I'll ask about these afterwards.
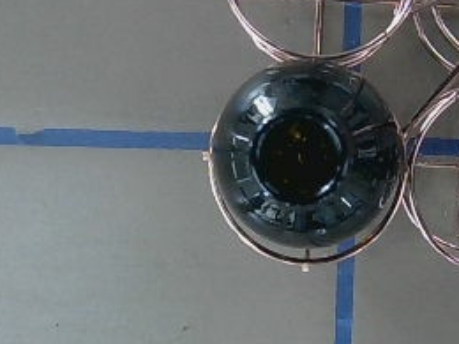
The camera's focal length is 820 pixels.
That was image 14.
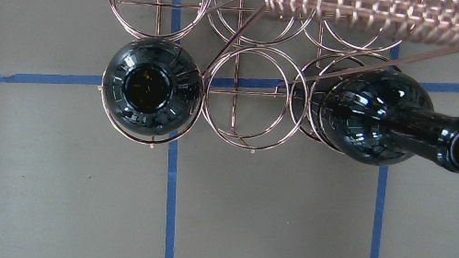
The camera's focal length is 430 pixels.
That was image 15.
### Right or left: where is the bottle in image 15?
Left.

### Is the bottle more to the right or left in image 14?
Right.

